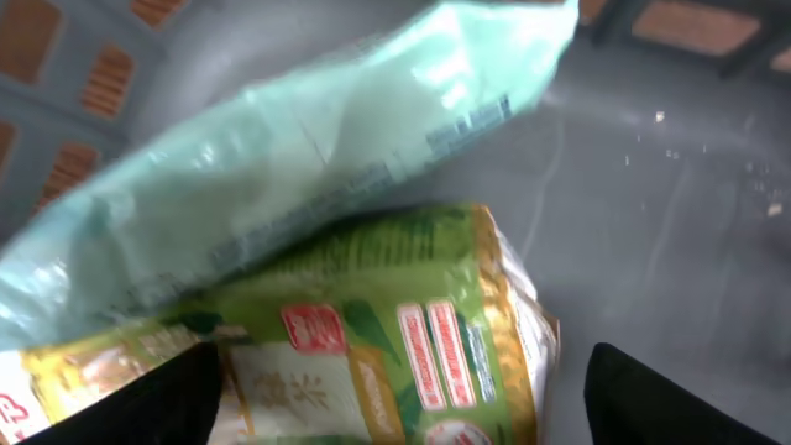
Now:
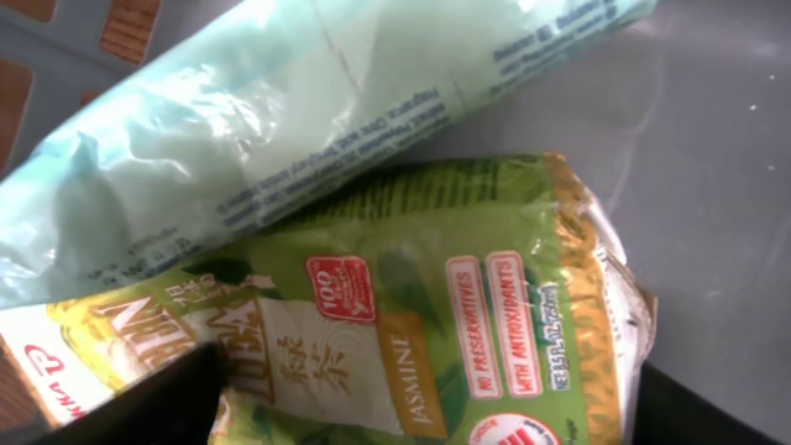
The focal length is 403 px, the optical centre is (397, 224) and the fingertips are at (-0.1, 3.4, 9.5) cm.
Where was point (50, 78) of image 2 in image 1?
[33, 133]
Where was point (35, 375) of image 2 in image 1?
[2, 421]
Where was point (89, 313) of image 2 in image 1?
[62, 362]
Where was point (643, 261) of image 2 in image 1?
[554, 279]
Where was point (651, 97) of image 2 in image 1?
[556, 153]
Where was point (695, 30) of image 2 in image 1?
[584, 103]
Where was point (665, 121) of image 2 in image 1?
[566, 173]
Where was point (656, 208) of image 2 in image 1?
[563, 239]
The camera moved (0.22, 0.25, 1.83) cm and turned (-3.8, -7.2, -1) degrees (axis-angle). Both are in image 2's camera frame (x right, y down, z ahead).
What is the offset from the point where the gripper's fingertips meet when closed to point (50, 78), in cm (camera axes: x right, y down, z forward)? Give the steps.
Match in image 1: (33, 133)
Lens distortion: small
With the camera's turn undone = (33, 133) rotated by (3.8, 7.2, 1) degrees = (113, 109)
Shift in x = 113 - 50 = 63 px
Pixels from centre = 113 - 397 = -284 px
Depth = (focal length · move right - pixels from centre · move ahead) / shift = (403 · 0.22 - (-284) · 1.83) / 63 = (88.66 - (-519.72)) / 63 = 608.38 / 63 = 9.7 cm
Right of the camera = (x - centre x) · depth / focal length = (50 - 397) · 9.7 / 403 = -8.4 cm
Down from the camera = (y - centre y) · depth / focal length = (78 - 224) · 9.7 / 403 = -3.5 cm
Offset = (right, down, depth) - fingertips = (-8.4, -3.5, 9.7) - (-0.1, 3.4, 9.5) = (-8.3, -6.9, 0.2) cm
Would closing now pinch that exact spot? no
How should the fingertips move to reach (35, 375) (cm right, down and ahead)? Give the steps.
Match in image 1: (2, 421)
Lens distortion: small
With the camera's turn undone = (2, 421) rotated by (3.8, 7.2, 1) degrees = (97, 365)
Shift in x = 97 - 35 = 62 px
Pixels from centre = 97 - 397 = -300 px
Depth = (focal length · move right - pixels from centre · move ahead) / shift = (403 · 0.22 - (-300) · 1.83) / 62 = (88.66 - (-549)) / 62 = 637.66 / 62 = 10.3 cm
Right of the camera ≈ -9.4 cm
Down from the camera ≈ 3.9 cm
Offset = (right, down, depth) - fingertips = (-9.4, 3.9, 10.3) - (-0.1, 3.4, 9.5) = (-9.3, 0.5, 0.8) cm
Would closing now pinch that exact spot? no
